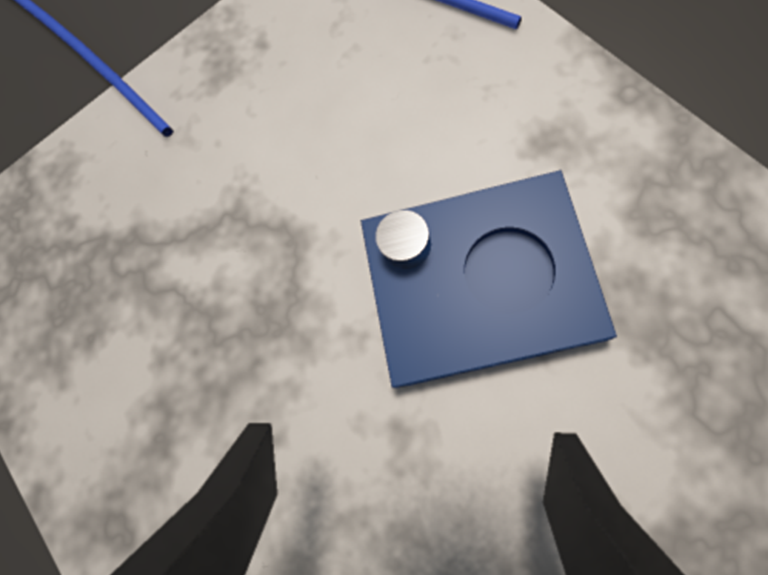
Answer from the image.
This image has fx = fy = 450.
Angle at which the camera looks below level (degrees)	72
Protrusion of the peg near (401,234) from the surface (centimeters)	1.1
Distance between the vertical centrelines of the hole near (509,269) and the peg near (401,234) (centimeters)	3.8
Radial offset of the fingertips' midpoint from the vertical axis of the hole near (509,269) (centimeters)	6.6
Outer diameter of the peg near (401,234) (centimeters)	1.8
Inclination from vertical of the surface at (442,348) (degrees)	90
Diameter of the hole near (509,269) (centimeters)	3.2
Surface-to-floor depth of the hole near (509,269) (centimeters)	0.5
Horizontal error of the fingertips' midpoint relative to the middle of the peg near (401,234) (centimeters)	7.0
